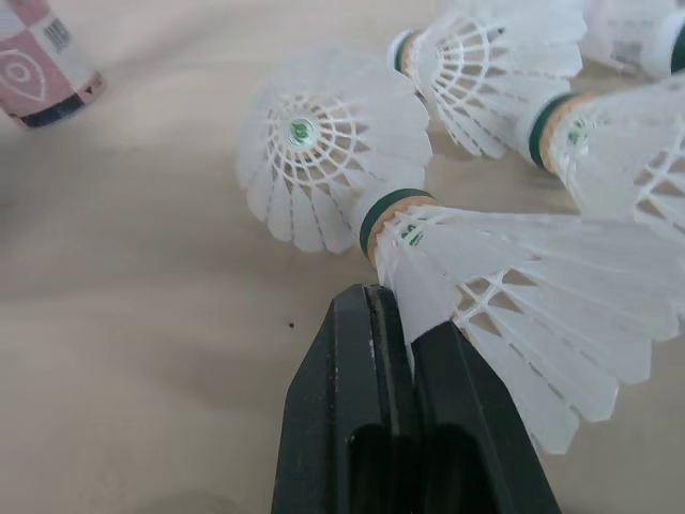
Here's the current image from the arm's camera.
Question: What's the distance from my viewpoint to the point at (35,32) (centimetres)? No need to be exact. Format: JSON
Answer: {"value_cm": 25}

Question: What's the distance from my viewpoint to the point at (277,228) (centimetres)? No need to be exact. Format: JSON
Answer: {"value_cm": 14}

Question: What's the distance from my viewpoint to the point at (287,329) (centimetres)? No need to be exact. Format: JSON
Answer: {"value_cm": 12}

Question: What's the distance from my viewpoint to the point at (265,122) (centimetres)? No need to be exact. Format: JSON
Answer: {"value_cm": 14}

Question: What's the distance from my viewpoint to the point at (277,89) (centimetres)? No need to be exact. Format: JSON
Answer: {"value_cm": 13}

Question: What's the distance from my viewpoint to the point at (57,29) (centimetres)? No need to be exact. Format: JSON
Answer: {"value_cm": 26}

